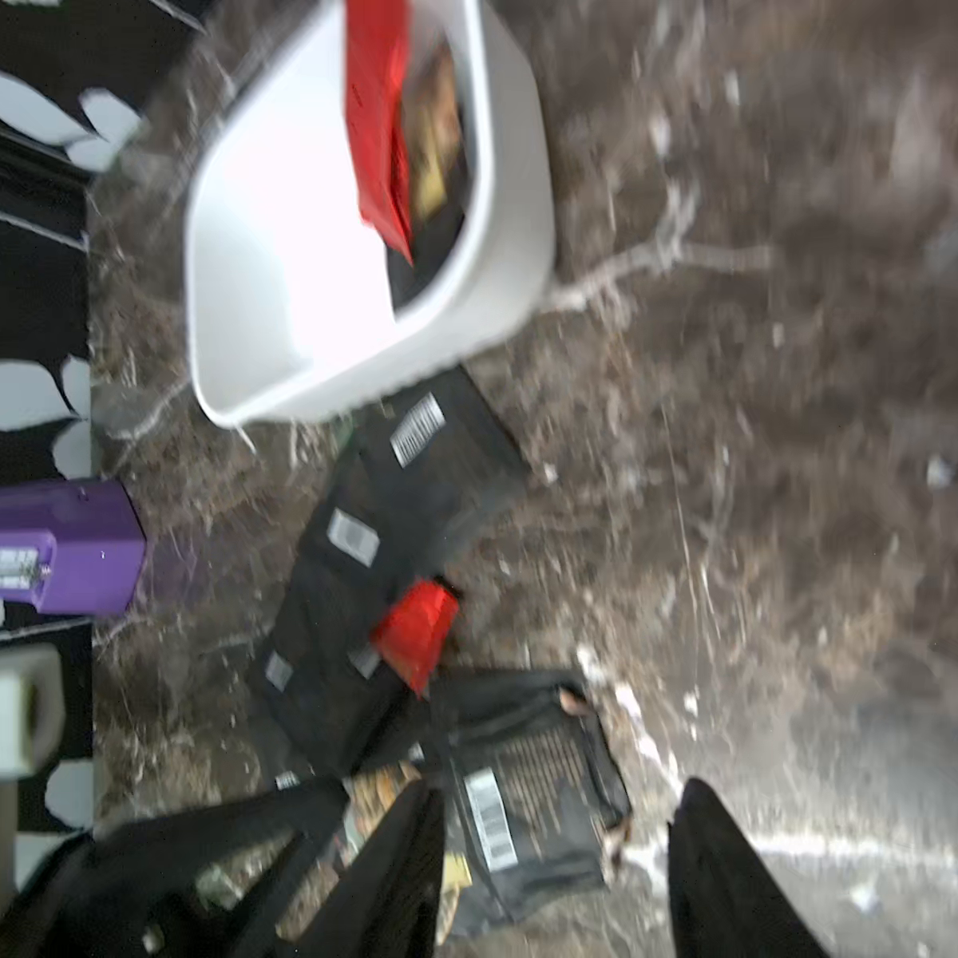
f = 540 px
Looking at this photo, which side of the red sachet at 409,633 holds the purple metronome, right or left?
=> left
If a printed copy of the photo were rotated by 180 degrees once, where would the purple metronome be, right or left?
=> right
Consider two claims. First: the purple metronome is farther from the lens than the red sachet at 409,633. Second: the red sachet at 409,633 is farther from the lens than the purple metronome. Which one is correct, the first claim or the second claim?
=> the first claim
